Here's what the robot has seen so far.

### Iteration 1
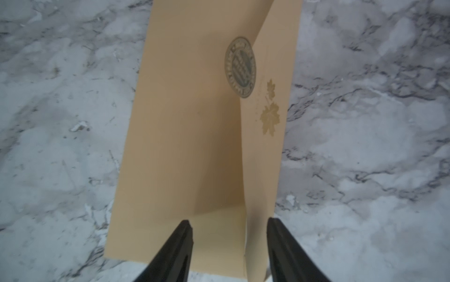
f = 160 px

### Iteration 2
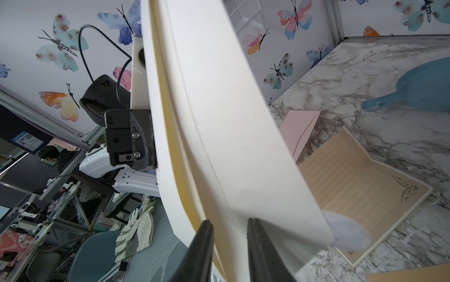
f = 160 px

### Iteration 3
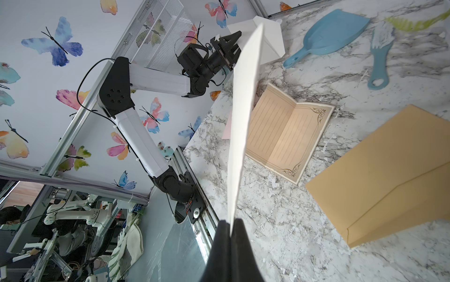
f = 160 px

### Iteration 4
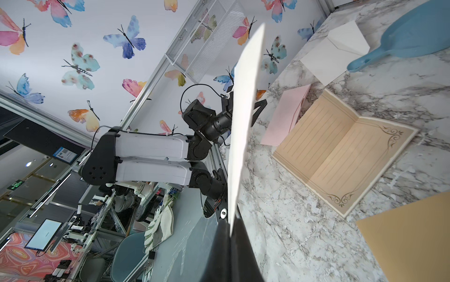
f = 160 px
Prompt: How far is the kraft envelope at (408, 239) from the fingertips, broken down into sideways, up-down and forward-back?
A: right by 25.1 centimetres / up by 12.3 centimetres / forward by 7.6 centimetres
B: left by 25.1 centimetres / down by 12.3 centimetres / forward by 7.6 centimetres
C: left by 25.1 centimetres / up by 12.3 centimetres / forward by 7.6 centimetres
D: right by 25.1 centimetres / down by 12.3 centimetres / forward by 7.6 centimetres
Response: D

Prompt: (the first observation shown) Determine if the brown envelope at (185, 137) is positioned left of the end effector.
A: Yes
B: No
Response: A

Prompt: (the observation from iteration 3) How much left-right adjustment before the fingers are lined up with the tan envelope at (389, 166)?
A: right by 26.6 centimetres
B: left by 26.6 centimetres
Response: A

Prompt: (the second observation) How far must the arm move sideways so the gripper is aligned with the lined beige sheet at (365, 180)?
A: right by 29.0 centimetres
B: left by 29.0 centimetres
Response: A

